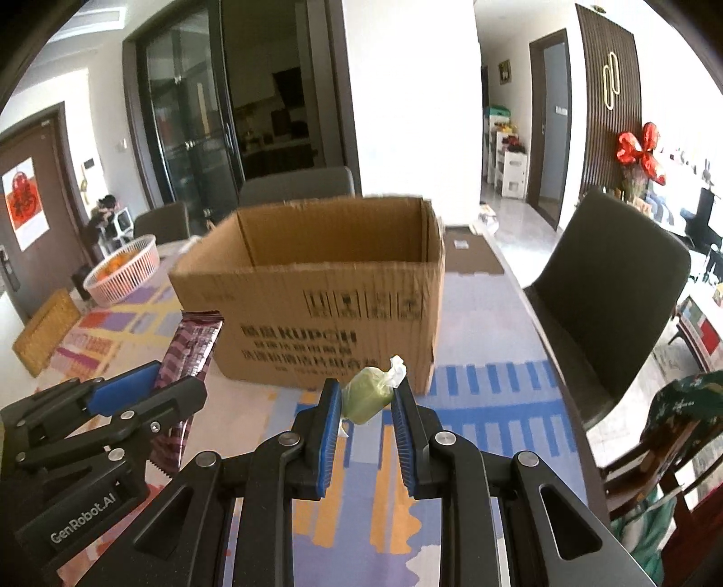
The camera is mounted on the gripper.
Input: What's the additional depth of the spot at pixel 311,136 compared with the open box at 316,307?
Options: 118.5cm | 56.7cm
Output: 118.5cm
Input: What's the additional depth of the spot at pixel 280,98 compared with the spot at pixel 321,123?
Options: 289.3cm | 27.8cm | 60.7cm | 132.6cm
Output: 132.6cm
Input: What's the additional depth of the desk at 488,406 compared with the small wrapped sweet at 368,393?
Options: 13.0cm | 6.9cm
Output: 13.0cm
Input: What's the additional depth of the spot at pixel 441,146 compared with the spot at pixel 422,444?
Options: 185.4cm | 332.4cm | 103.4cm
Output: 103.4cm
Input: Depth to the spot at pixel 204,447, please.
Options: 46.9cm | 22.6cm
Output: 22.6cm
